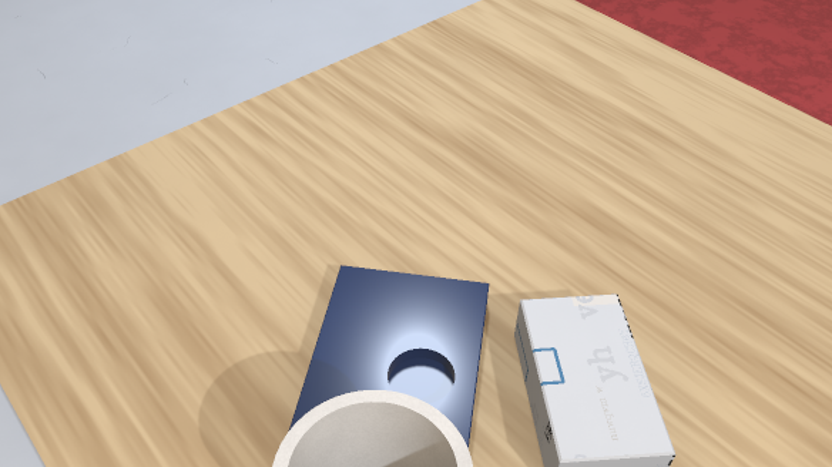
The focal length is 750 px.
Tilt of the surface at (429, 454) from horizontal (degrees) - 82 degrees
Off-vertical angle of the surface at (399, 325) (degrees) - 90 degrees
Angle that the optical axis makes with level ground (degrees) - 44 degrees
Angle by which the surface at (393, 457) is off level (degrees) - 82 degrees
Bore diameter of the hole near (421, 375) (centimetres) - 3 centimetres
